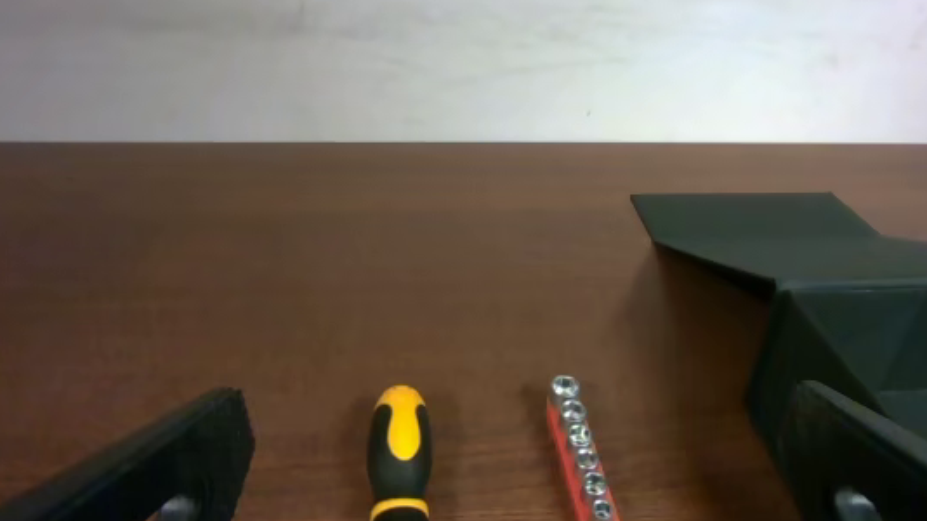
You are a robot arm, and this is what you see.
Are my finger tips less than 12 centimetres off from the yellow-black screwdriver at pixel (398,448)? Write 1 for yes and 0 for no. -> 0
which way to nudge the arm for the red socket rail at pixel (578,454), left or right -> right
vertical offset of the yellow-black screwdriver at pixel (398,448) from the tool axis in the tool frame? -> 13.6 centimetres down
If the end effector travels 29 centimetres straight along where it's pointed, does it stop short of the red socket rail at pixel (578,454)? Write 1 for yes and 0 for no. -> 0
